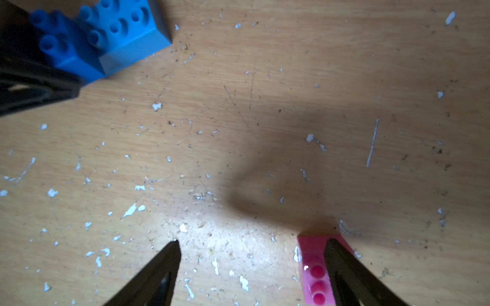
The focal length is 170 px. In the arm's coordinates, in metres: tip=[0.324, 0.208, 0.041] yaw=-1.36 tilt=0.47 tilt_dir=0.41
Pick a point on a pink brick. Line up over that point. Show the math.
Pink brick: at (311, 254)
Going straight down, the gripper lands at: (252, 224)
Offset right in the picture ≈ 0.038 m
Offset up in the picture ≈ -0.008 m
Picture right, in the arm's axes = (cos(yaw), sin(yaw)) = (cos(-1.36), sin(-1.36)) = (0.209, -0.978)
Picture up, in the arm's axes = (-sin(yaw), cos(yaw)) = (0.978, 0.209)
Move = offset right · picture right + offset up · picture up = 0.038 · (0.209, -0.978) + (-0.008) · (0.978, 0.209) = (0.000, -0.039) m
Target = tip + move = (0.324, 0.208) + (0.000, -0.039) = (0.324, 0.169) m
Distance to move = √(0.000² + (-0.039)²) = 0.039 m
Already lined up (within 0.02 m)? 0.039 ≥ 0.02, so no
